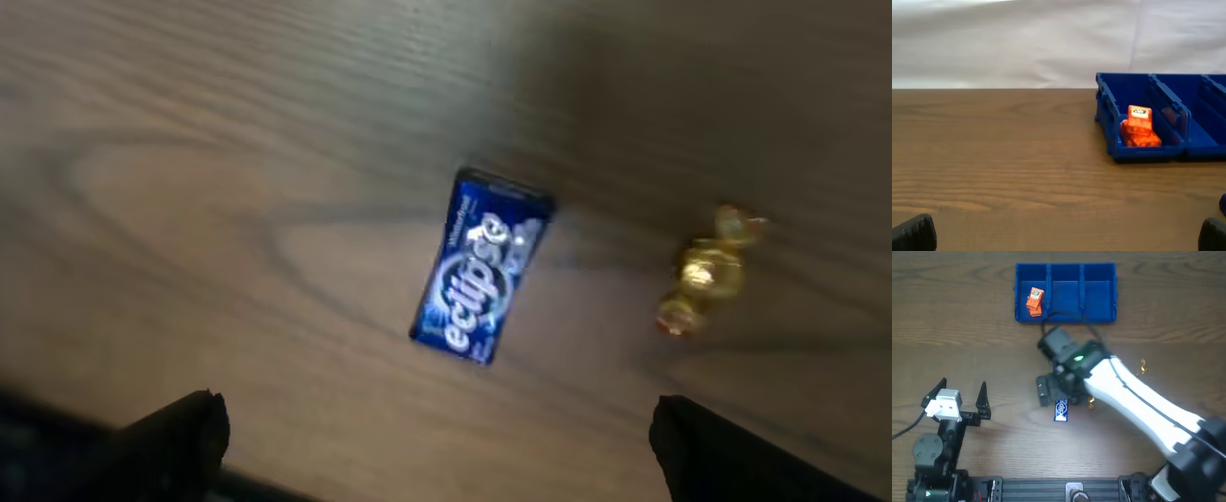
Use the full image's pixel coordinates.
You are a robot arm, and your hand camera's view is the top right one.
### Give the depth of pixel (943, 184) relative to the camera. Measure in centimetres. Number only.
34.5

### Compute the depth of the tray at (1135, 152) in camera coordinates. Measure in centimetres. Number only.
36.9

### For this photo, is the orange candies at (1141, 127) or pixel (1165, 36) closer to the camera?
orange candies at (1141, 127)

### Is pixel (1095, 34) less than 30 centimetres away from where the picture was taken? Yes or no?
no

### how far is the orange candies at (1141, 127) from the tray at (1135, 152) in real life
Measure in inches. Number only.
1.9

